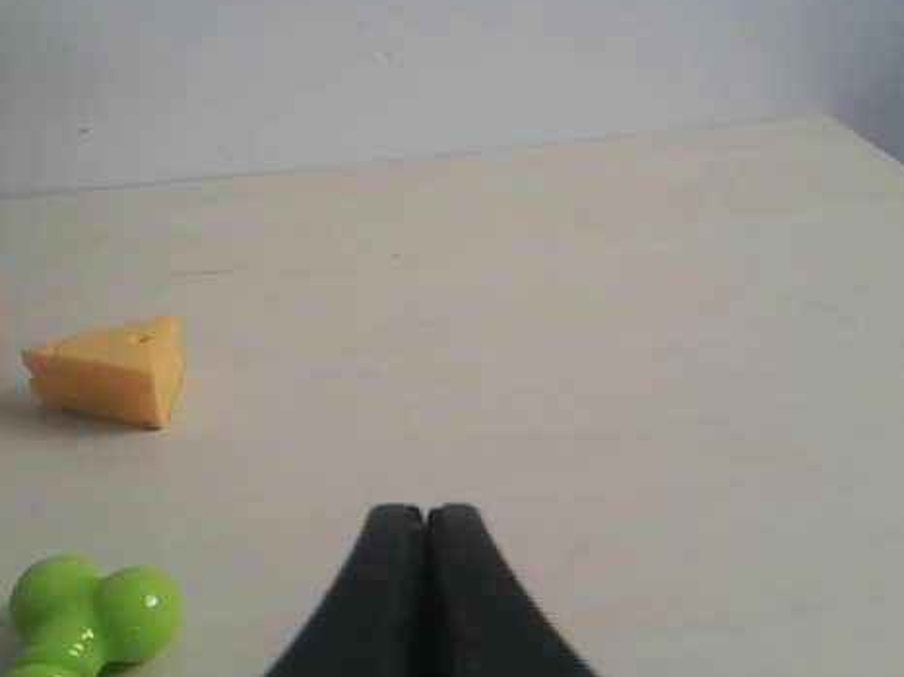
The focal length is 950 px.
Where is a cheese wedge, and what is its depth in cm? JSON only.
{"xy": [119, 375], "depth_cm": 42.5}
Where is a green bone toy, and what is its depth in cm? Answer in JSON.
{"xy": [80, 619], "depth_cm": 31.1}
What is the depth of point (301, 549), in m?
0.366
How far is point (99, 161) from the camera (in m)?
0.657
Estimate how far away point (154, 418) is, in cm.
43.1
